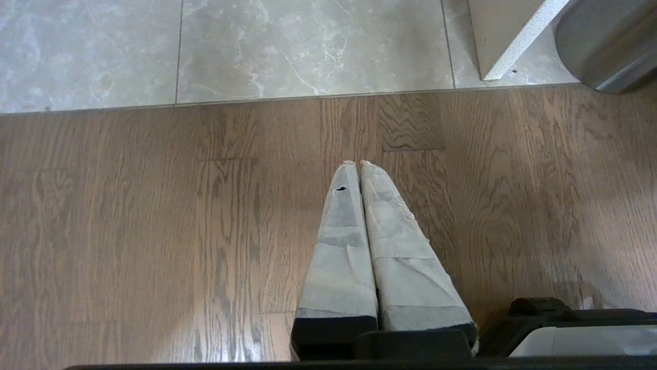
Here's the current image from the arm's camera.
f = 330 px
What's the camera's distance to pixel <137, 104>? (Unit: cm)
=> 72.6
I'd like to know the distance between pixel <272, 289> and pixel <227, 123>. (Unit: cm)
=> 35.8
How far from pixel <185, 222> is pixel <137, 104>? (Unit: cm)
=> 29.1
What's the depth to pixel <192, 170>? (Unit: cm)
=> 69.1
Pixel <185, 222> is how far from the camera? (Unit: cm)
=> 66.7
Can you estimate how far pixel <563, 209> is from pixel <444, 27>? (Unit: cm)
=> 46.8
